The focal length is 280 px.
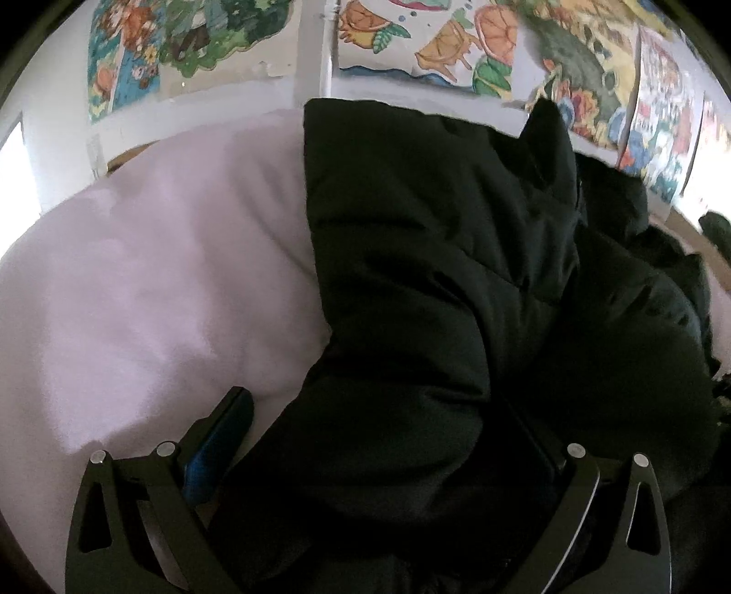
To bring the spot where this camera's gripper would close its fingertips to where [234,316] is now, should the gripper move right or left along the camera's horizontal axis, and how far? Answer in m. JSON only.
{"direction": "left", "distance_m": 0.052}

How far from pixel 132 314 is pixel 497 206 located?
16.5 cm

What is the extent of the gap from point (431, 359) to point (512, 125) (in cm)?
44.2

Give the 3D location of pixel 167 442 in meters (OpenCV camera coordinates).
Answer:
(-0.062, 0.042, 0.064)

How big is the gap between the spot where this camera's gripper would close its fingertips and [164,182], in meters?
0.173

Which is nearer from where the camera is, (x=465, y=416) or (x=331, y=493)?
(x=331, y=493)

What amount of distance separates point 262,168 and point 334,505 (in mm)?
180

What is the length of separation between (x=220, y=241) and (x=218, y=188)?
0.047 meters

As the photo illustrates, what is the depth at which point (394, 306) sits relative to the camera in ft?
0.290

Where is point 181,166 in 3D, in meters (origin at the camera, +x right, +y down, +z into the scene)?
(-0.129, -0.099, 0.145)

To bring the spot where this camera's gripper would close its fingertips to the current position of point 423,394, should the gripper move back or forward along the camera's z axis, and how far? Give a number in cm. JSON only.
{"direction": "back", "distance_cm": 5.2}

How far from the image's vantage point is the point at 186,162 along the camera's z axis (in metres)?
0.148

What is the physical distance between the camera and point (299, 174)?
0.158 meters

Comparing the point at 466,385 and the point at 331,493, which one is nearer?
the point at 331,493

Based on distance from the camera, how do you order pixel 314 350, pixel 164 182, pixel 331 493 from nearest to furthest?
pixel 331 493 → pixel 314 350 → pixel 164 182

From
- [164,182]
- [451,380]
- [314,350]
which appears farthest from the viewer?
[164,182]

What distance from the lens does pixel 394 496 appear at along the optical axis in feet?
0.205

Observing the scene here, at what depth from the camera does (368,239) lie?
95 millimetres

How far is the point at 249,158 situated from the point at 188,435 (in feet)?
0.562

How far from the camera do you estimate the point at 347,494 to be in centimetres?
6.2

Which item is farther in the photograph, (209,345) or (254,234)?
(254,234)

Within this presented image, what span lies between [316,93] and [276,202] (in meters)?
0.305

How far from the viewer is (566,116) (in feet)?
0.961

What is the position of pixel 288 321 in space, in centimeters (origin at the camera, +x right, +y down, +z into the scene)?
(-3.1, 0.5, 10.7)

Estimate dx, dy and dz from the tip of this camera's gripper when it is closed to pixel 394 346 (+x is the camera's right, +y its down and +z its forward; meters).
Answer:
(0.009, -0.023, -0.047)

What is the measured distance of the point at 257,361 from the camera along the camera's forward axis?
0.096m

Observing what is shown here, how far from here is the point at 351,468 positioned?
0.216ft
